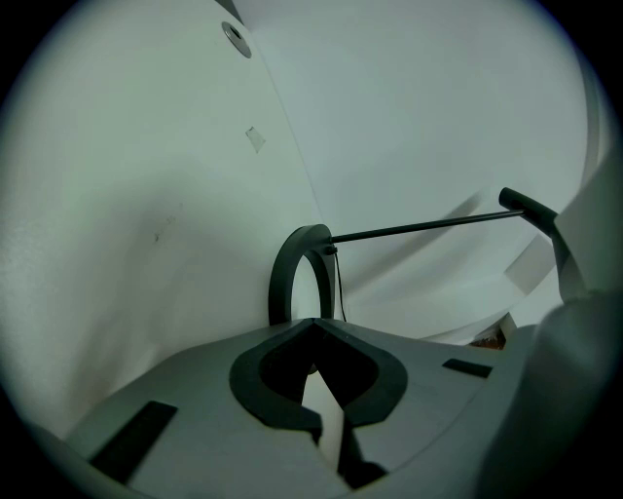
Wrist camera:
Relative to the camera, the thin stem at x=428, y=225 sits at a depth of 178 mm.
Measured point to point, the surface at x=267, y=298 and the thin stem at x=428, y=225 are 230 mm apart.
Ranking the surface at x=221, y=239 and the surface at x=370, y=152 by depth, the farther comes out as the surface at x=370, y=152.
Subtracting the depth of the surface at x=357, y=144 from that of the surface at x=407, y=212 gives 63 mm.
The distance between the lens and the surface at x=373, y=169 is 233 mm.
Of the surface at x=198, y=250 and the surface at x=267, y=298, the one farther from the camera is the surface at x=267, y=298.
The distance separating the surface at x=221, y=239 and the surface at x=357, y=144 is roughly 252 mm.
